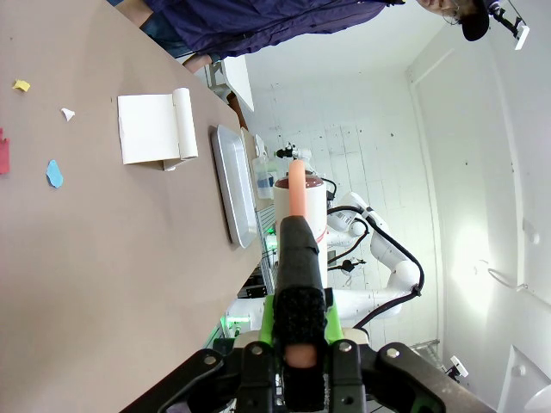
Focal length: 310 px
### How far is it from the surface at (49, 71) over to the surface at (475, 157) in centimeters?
298.6

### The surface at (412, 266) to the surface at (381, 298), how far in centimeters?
16.1

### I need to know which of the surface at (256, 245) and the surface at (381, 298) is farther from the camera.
surface at (256, 245)

